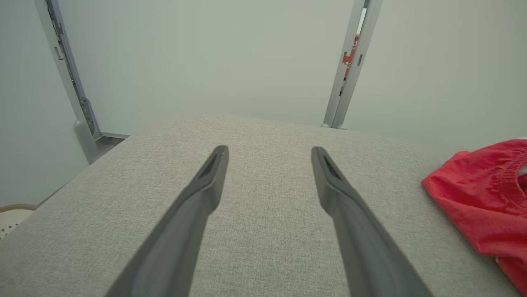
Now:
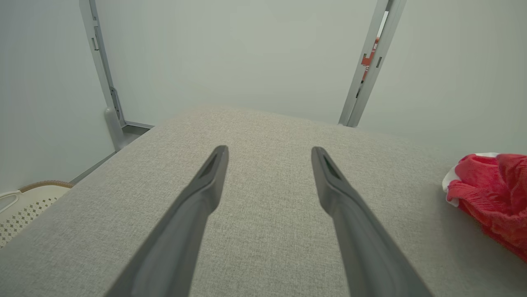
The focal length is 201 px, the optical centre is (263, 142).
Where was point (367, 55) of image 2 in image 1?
[348, 53]
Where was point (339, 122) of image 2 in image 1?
[324, 121]
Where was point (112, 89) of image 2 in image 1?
[84, 99]
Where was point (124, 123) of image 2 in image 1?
[100, 135]
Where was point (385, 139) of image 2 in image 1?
[369, 140]
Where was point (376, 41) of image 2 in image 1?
[356, 38]
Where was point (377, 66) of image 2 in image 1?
[358, 63]
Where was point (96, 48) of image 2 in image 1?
[61, 57]
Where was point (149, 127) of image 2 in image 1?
[124, 137]
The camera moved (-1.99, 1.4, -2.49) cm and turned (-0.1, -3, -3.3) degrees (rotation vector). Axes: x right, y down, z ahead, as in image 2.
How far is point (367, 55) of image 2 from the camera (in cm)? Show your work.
Same point in image 1: (348, 53)
Lens distortion: small
With the camera's turn undone = (348, 53) rotated by (0.1, 3, 3.3) degrees = (366, 56)
Shift in x = 366 - 367 = -1 px, too small to triangulate
Depth ≈ 65.4 cm
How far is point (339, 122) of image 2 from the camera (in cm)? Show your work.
Same point in image 1: (324, 121)
Lens distortion: small
With the camera's turn undone = (324, 121) rotated by (0.1, 3, 3.3) degrees = (337, 124)
Shift in x = 337 - 339 = -2 px, too small to triangulate
Depth ≈ 78.2 cm
